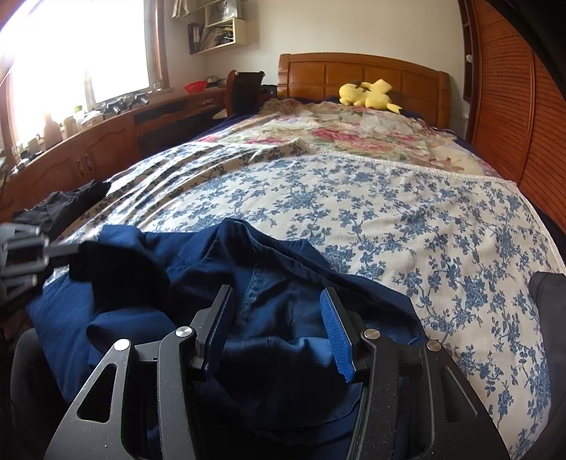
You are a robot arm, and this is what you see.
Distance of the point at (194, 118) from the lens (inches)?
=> 57.3 in
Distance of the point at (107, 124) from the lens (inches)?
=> 32.3 in
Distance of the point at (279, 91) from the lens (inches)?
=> 63.0 in
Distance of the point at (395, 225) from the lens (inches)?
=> 13.3 in
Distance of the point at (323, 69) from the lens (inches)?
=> 53.8 in
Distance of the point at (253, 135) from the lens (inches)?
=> 34.3 in
